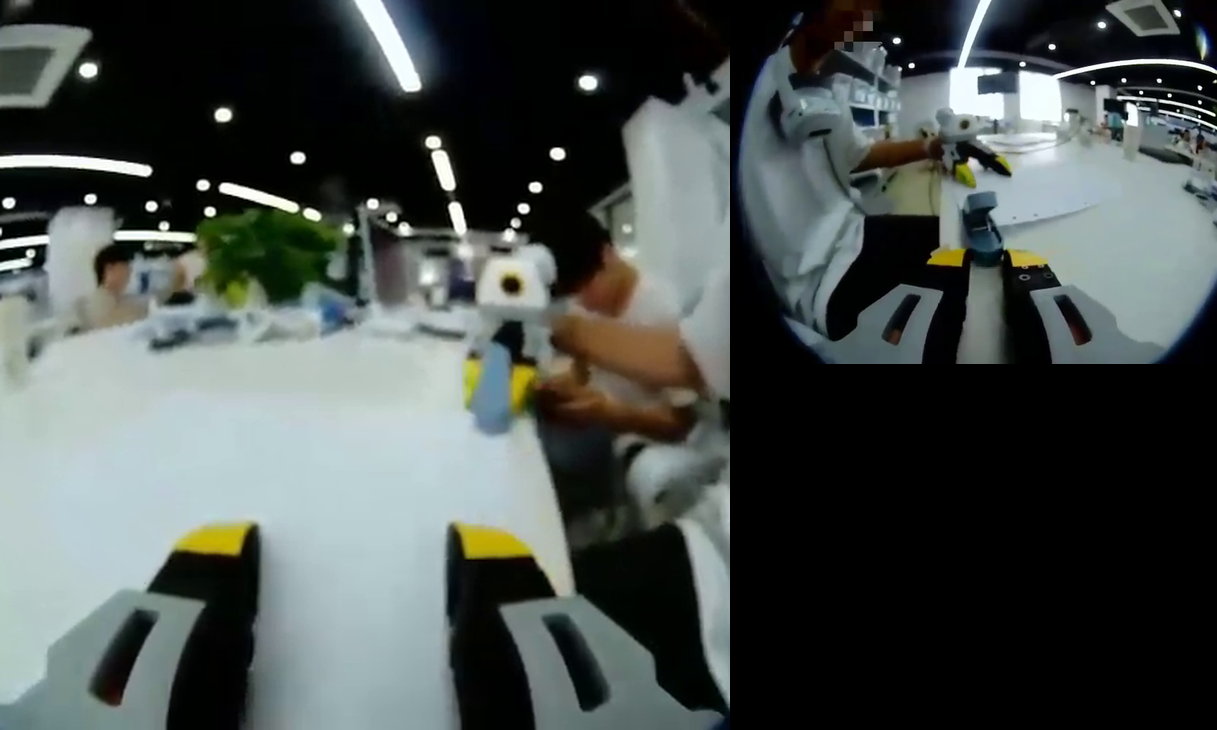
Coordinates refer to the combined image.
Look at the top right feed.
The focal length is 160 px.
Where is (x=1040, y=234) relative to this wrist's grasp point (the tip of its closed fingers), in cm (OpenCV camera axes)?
(4.5, 0.3, 2.1)

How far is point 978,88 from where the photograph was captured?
2.237 m

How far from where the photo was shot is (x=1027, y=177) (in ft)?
0.992

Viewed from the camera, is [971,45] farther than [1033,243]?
Yes

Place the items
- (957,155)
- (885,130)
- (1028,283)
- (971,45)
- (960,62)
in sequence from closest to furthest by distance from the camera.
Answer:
(1028,283)
(957,155)
(885,130)
(971,45)
(960,62)

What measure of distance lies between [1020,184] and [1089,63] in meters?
5.336

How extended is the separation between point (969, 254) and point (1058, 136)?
92.5 cm

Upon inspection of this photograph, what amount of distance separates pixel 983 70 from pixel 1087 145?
4.603 meters

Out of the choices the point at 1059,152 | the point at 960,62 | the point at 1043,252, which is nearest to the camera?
the point at 1043,252

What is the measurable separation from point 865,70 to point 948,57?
2.647 m

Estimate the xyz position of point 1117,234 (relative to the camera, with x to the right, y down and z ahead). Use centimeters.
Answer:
(14.5, 6.3, 12.2)

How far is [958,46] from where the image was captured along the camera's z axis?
2.985 metres

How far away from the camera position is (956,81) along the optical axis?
400.7 centimetres

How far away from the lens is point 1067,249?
0.123 m

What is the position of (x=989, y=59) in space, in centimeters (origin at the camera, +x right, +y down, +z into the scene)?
(16.0, -353.2, 392.3)

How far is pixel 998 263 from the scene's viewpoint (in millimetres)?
116

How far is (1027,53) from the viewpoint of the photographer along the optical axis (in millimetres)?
3381

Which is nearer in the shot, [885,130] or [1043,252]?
[1043,252]

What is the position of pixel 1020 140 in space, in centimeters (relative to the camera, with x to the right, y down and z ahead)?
(19.2, -19.2, 80.7)

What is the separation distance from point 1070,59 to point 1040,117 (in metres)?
2.190

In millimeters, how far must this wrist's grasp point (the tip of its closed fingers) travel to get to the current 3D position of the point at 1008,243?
19

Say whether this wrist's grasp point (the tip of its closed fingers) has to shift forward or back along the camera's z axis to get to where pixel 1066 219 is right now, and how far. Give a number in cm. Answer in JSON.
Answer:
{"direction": "forward", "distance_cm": 3.8}

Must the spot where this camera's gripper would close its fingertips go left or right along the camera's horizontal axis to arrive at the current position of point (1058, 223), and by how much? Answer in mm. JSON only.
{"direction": "right", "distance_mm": 72}

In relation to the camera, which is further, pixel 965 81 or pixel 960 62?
pixel 965 81

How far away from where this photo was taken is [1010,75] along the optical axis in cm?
206.2

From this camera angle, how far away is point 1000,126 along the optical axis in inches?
101.84

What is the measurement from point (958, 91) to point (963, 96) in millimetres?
226
